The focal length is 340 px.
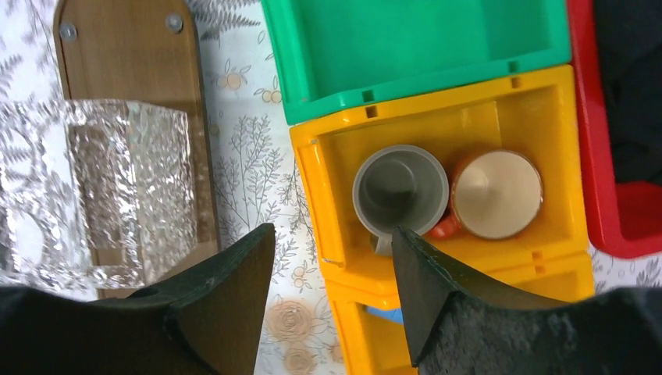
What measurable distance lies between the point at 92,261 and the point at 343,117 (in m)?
0.160

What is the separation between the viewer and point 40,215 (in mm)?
176

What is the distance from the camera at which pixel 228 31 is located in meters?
0.267

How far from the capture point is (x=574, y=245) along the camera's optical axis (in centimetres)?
21.6

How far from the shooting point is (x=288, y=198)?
0.287 metres

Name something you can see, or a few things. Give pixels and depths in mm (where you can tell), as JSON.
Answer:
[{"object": "grey cup", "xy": [400, 190], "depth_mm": 275}, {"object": "orange cup", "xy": [496, 193], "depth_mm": 232}, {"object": "clear ribbed plastic box", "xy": [94, 195]}]

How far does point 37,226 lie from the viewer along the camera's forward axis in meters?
0.177

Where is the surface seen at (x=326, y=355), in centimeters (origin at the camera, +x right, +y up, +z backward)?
(-0.7, -15.0, -30.8)

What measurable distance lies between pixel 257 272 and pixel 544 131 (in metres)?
0.204

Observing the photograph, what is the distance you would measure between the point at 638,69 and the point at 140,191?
31.4 cm

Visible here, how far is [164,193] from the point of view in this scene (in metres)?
0.209

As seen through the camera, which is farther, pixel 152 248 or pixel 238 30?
pixel 238 30

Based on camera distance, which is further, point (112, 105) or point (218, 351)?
point (112, 105)

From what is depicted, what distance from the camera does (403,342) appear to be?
0.306 m

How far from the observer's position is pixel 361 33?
26.7cm

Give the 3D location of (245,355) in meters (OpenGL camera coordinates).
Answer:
(-0.027, -0.050, -0.102)

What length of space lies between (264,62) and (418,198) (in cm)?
16.3

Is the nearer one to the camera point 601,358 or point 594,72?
point 601,358
